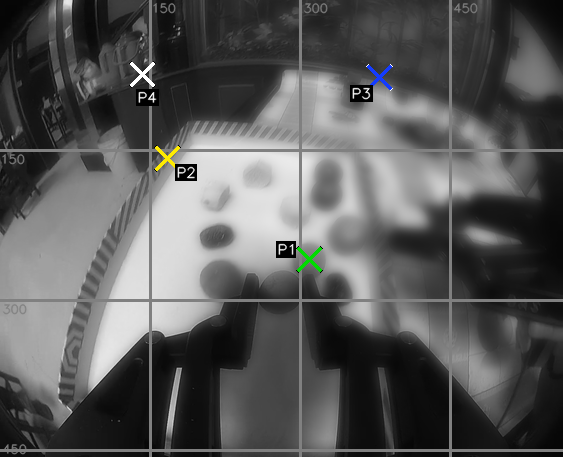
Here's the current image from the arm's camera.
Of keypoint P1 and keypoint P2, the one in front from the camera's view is keypoint P1.
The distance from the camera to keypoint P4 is 89.0 cm.
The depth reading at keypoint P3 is 90.7 cm.
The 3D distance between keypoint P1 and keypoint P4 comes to 151.7 cm.
